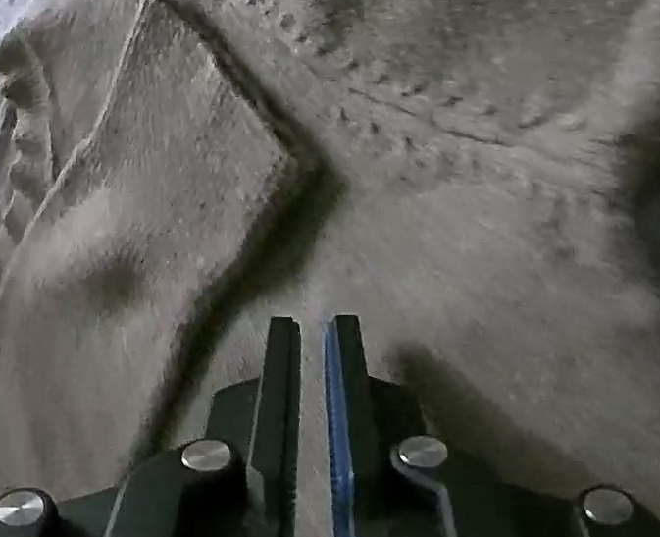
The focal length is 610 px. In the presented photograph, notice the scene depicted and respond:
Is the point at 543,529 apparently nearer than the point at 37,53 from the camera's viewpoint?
Yes

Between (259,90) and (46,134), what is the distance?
0.124 metres

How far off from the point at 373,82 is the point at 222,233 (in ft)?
0.184

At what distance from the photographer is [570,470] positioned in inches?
3.83

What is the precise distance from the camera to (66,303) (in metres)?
0.216

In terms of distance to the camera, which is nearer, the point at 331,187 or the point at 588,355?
the point at 588,355

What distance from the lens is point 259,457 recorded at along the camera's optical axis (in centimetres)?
8.6

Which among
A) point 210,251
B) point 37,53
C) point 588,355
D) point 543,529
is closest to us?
point 543,529

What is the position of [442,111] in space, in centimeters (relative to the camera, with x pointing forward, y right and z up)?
(11.0, 2.2, 2.9)

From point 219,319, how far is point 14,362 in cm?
17.0

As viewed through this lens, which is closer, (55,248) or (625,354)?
(625,354)

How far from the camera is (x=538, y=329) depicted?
0.327 feet

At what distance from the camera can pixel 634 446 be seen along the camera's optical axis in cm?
9.0

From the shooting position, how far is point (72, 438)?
0.233 metres

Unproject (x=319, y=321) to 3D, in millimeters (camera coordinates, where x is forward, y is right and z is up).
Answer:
(132, -2, -12)

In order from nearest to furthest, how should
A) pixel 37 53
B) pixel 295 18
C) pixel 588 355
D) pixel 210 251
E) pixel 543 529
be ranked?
1. pixel 543 529
2. pixel 588 355
3. pixel 295 18
4. pixel 210 251
5. pixel 37 53

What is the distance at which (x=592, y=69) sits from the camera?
9.1 centimetres

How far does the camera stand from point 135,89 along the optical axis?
0.546ft

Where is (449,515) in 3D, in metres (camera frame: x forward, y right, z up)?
(0.070, 0.015, -0.031)

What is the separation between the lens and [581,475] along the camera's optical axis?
96 millimetres

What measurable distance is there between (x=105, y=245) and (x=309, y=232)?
8.9 centimetres

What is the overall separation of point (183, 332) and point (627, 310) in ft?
0.388

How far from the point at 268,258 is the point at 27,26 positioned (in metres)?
0.152
